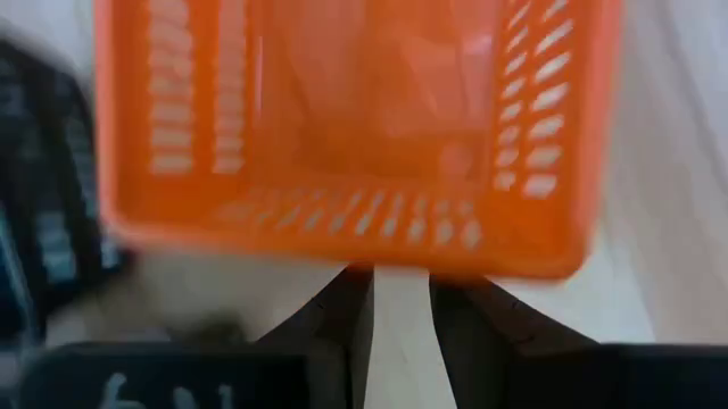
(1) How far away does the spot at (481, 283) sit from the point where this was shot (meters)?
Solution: 0.083 m
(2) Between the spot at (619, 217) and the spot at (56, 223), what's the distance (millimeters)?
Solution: 187 mm
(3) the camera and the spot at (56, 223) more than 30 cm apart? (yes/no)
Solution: no
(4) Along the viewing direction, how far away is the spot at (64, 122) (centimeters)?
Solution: 13.7 cm
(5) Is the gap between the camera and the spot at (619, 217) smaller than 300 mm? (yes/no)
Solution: yes
